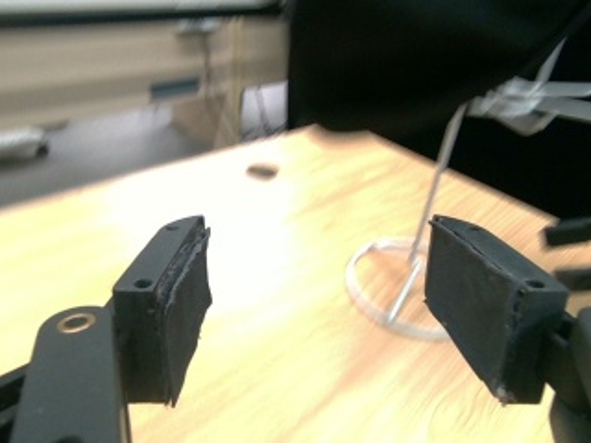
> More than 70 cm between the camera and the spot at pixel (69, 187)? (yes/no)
yes
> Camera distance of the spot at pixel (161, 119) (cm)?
around 217.1 cm
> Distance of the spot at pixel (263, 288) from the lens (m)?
around 0.394 m
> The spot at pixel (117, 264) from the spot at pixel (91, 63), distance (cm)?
around 116.8 cm
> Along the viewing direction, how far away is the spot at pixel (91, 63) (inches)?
around 50.8 in
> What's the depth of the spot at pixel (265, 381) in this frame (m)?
around 0.311 m
